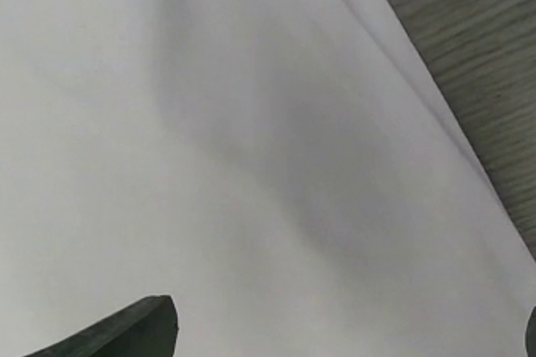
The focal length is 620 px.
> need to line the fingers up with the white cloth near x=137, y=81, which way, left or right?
Left.
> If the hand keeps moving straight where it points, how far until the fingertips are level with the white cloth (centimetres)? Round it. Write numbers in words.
Nine centimetres.
